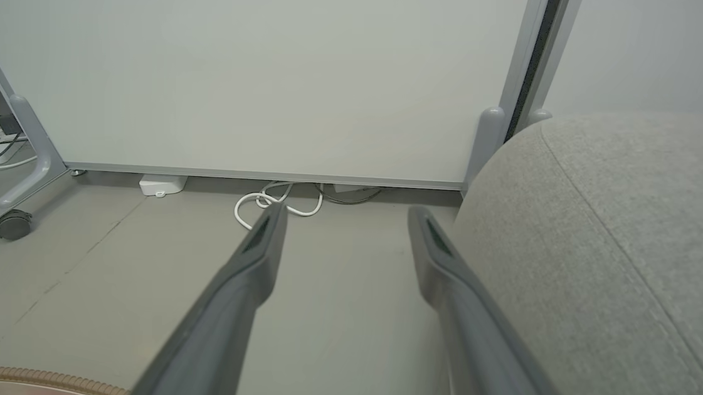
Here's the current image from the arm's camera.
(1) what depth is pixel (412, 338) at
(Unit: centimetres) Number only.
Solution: 46.6
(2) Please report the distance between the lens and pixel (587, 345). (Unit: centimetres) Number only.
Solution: 13.6
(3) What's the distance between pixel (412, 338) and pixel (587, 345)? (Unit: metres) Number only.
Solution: 0.363
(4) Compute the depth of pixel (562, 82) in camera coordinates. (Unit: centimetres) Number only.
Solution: 50.6
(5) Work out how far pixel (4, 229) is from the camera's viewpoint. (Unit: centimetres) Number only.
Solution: 59.7
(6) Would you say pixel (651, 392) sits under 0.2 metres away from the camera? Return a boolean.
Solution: True
